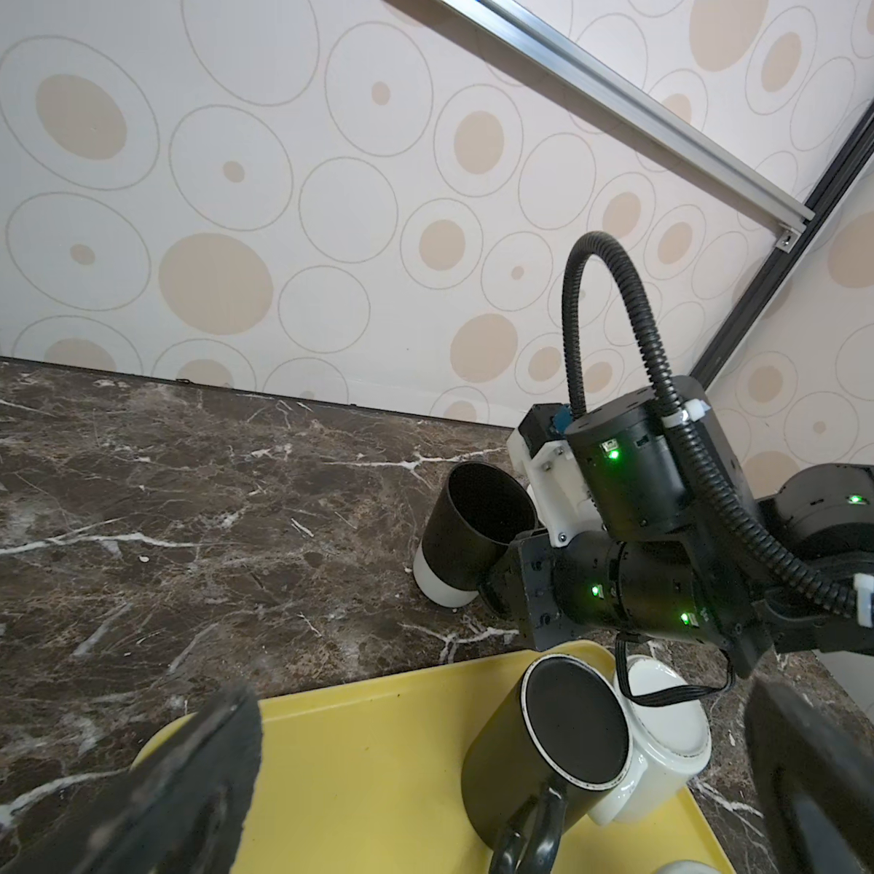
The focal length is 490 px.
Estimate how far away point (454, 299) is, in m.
0.646
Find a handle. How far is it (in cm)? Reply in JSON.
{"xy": [526, 848], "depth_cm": 25.7}
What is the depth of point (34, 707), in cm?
27.7
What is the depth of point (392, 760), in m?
0.333
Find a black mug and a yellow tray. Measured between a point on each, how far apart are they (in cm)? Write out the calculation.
Black mug: at (550, 751), depth ≈ 28.2 cm
Yellow tray: at (357, 799), depth ≈ 30.8 cm
Offset in the image plane ≈ 12.7 cm
Depth offset = 30.8 − 28.2 = 2.6 cm
Distance = √(offset in the image plane² + depth offset²) = √(12.7² + 2.6²) = 13.0 cm
